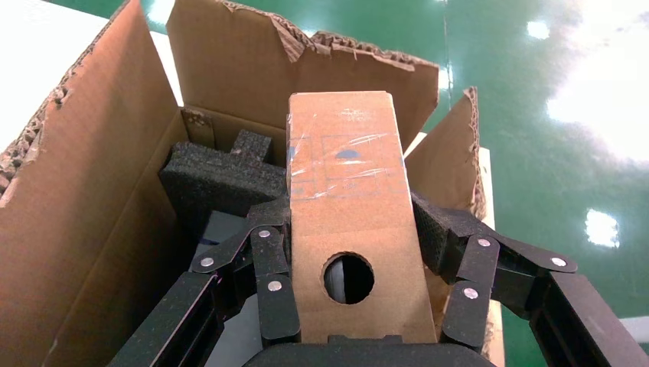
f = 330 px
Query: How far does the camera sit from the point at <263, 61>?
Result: 34.0 centimetres
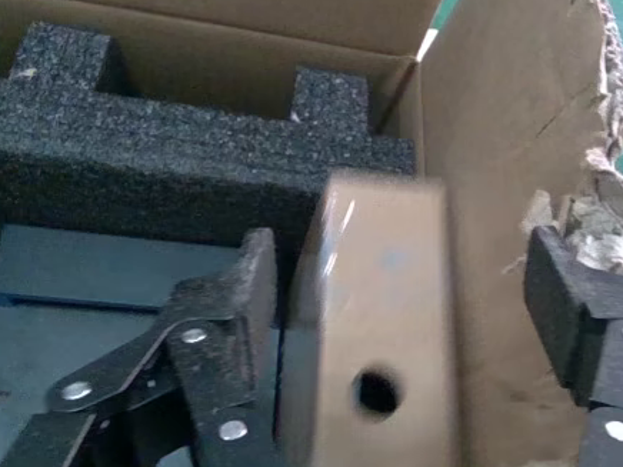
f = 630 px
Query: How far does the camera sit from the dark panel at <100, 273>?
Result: 37.8 centimetres
